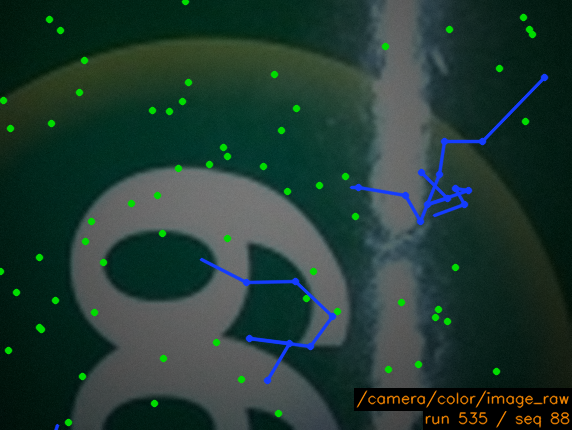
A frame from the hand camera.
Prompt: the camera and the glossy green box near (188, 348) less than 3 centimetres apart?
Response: no

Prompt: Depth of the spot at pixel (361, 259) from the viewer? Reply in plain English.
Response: The z-distance from the camera to the spot at pixel (361, 259) is 7.4 centimetres.

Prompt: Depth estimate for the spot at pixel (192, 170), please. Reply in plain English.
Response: From where the picture was taken, the spot at pixel (192, 170) is about 7.1 centimetres away.

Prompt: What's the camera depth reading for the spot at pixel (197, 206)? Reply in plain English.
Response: From the viewpoint of this photo, the spot at pixel (197, 206) is 7.1 centimetres away.

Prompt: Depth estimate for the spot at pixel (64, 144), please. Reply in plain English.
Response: Measured from the camera, the spot at pixel (64, 144) is 6.9 centimetres away.

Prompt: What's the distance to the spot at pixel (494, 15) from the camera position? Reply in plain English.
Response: Looking through the camera, the spot at pixel (494, 15) is about 7.6 centimetres away.

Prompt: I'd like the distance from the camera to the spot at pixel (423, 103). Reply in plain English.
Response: The distance between the lens and the spot at pixel (423, 103) is 7.5 centimetres.

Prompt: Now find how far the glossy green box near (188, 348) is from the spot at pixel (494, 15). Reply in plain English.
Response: The actual distance between the spot at pixel (494, 15) and the glossy green box near (188, 348) is close to 3.3 centimetres.

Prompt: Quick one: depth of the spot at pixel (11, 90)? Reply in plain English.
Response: The estimated depth of the spot at pixel (11, 90) from the camera is 6.8 centimetres.

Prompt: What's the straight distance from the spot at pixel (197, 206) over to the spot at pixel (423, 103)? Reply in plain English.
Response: The vector from the spot at pixel (197, 206) to the spot at pixel (423, 103) has a length of 1.8 centimetres.

